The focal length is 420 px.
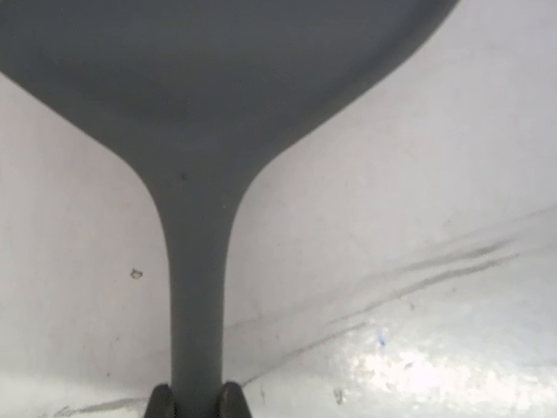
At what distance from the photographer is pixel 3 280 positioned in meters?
0.10

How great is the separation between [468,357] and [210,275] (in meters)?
0.06

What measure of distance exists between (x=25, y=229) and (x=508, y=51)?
0.364 feet

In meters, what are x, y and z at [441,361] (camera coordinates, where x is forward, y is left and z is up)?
(0.111, -0.035, -0.032)

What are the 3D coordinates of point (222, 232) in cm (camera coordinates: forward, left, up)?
(9.1, 1.3, -0.5)

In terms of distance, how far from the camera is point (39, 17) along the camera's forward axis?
0.07 metres

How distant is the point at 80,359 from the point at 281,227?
6.0 centimetres

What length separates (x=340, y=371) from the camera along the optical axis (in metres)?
0.11

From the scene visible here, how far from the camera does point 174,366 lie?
93mm

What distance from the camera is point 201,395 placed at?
9.4 centimetres

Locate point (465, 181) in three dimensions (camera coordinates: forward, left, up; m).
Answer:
(0.099, -0.037, 0.006)

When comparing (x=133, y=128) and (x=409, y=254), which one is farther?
(x=409, y=254)

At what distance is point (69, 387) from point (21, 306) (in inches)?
0.93

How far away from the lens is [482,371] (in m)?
0.11

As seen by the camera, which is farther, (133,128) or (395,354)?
(395,354)

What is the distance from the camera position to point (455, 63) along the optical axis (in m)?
0.09

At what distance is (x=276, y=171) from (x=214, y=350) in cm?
3.9

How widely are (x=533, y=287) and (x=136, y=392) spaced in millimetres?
94

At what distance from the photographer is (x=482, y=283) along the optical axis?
0.349ft

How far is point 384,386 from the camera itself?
112mm
